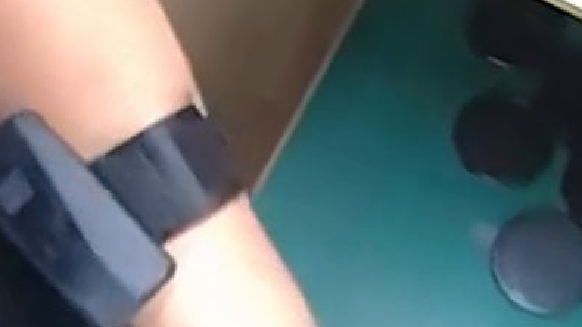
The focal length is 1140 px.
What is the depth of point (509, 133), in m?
0.59
